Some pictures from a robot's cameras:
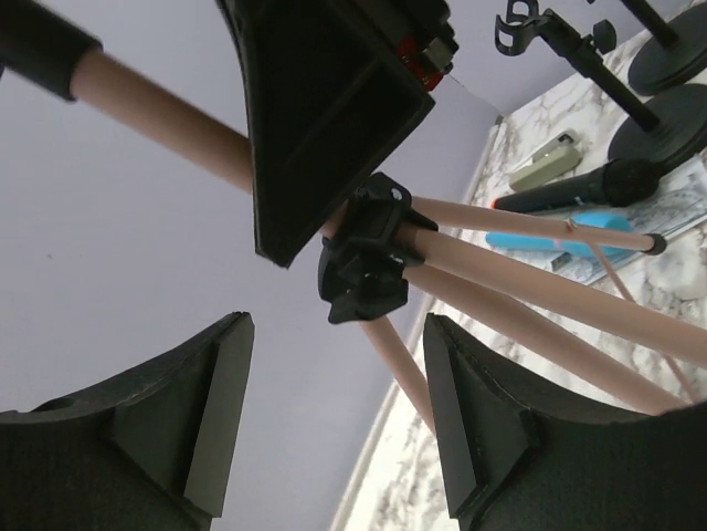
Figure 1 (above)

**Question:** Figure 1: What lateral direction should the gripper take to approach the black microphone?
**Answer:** Right.

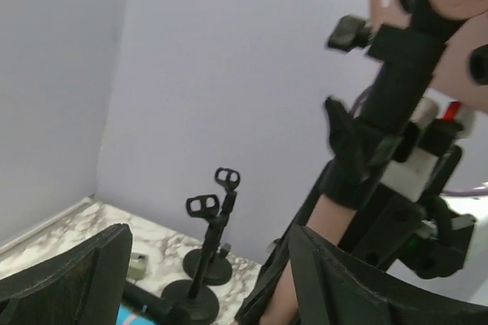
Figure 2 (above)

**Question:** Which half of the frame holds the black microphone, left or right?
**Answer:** Left.

